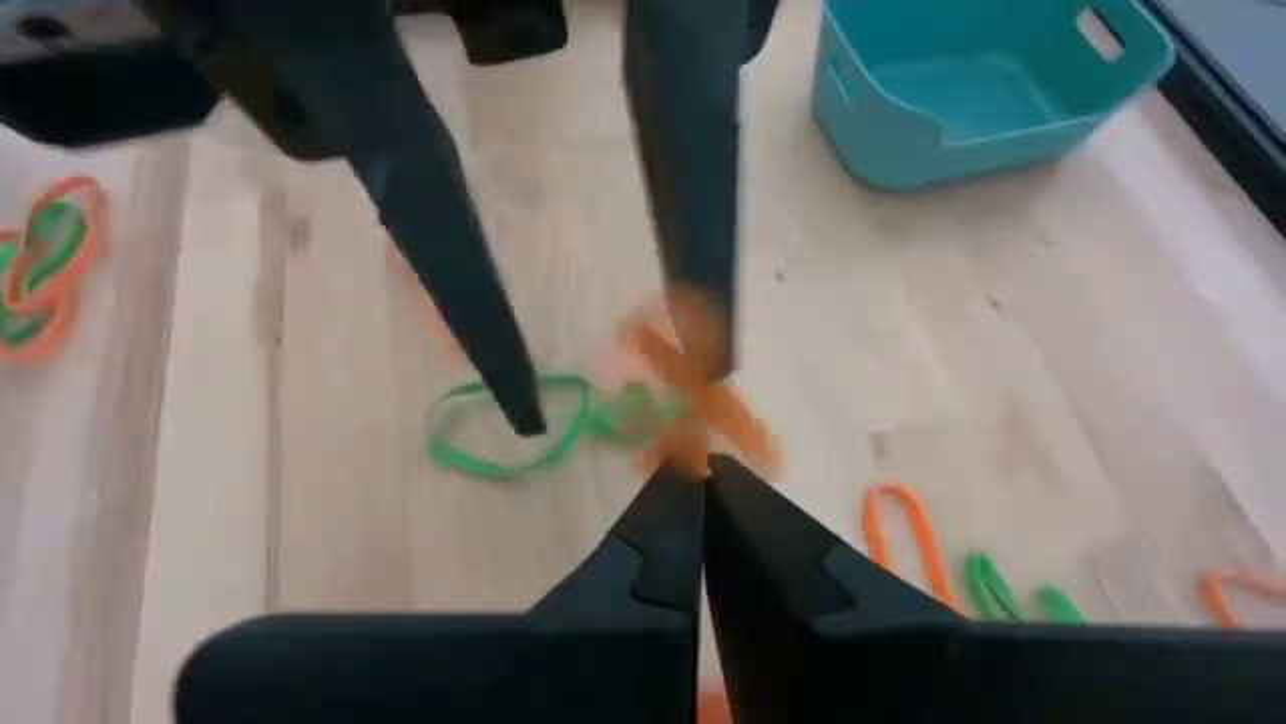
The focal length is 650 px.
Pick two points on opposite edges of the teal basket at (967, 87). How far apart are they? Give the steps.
Real size ≈ 15.2 cm
Edges: (812, 94), (1134, 94)
Apparent size = 1134 - 812 = 322 px
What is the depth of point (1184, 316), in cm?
30.5
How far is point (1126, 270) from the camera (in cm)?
31.6
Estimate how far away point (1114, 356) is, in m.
0.294
